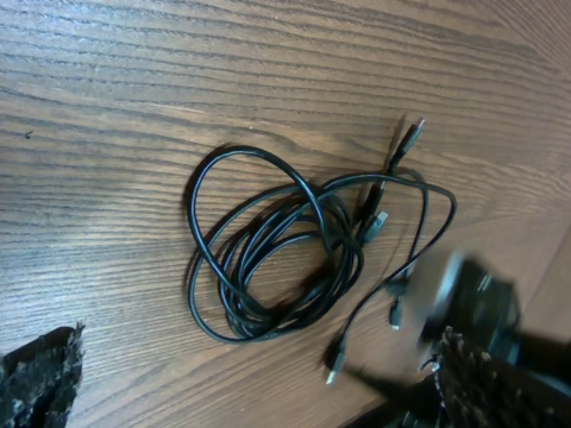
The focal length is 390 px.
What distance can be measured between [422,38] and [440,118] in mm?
84

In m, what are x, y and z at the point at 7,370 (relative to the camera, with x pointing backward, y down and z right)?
(-0.068, 0.029, -0.051)

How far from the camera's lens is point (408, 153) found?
340 mm

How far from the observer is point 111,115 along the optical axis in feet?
0.551

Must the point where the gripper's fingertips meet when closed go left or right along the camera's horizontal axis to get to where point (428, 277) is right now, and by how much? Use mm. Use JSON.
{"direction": "right", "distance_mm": 88}

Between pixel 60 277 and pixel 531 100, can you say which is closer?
pixel 60 277

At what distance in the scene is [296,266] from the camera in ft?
0.987

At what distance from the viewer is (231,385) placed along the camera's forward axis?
309mm

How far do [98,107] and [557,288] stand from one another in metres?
1.056

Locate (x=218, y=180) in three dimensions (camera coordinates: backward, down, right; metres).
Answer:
(-0.220, -0.019, -0.039)

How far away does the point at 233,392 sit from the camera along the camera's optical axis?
12.38 inches

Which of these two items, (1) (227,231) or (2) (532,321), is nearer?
(1) (227,231)

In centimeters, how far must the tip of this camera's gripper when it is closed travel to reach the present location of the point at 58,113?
13.0

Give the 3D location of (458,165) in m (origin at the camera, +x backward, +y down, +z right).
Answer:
(-0.411, -0.050, 0.180)

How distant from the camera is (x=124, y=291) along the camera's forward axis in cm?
20.9

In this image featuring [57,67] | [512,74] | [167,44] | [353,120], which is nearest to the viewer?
[57,67]

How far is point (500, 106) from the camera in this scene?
418 mm

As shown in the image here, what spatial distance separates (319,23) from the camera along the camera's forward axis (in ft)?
0.730

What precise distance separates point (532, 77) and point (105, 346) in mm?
495

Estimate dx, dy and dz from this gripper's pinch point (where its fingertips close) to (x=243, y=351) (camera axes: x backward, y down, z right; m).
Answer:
(-0.205, 0.073, -0.027)

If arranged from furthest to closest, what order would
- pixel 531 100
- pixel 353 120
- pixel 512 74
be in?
1. pixel 531 100
2. pixel 512 74
3. pixel 353 120

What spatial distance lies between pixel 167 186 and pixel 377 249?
0.762 ft

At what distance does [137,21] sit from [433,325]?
0.206 meters

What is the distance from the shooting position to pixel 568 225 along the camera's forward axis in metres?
0.873

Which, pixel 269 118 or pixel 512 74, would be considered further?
pixel 512 74

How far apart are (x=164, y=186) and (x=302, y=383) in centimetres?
27.3

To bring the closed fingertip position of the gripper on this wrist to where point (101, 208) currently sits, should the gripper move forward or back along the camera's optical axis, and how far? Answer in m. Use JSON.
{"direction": "forward", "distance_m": 0.087}
